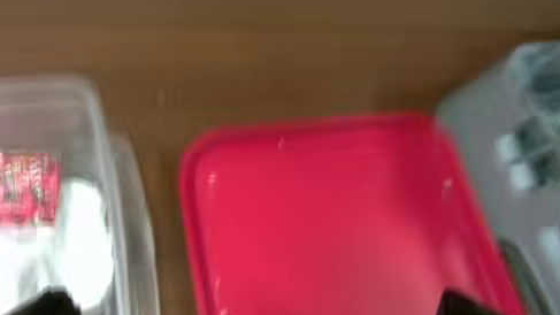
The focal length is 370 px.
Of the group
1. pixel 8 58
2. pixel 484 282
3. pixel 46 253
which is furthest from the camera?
pixel 484 282

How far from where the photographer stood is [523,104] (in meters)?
0.361

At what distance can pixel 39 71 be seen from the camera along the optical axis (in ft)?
1.114

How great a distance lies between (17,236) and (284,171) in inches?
8.87

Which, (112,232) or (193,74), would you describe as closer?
(112,232)

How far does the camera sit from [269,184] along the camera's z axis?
353 millimetres

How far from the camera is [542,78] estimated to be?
1.339 feet

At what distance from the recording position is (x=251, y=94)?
39.3 cm

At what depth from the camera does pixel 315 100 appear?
0.412 m

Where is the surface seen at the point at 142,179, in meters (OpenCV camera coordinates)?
(-0.123, 0.020, 0.326)

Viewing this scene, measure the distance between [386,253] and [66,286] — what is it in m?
0.275

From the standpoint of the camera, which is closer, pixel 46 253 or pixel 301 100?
pixel 46 253

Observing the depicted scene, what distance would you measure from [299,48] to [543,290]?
0.343m

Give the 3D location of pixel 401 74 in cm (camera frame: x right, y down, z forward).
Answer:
(14.5, -9.9, 46.1)

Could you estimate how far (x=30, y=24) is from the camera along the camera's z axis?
1.168 feet

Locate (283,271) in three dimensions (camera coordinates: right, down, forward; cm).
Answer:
(0.3, 10.1, 32.4)

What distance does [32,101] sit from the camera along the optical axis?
259 mm

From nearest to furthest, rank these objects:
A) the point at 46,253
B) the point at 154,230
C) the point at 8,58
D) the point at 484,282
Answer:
the point at 46,253 < the point at 154,230 < the point at 8,58 < the point at 484,282

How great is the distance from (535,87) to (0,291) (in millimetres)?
500

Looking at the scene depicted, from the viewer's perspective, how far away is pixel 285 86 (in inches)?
16.08

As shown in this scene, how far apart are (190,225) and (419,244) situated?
22.3 cm

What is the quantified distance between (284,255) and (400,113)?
203 millimetres

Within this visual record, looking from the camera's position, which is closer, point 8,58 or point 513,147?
point 8,58
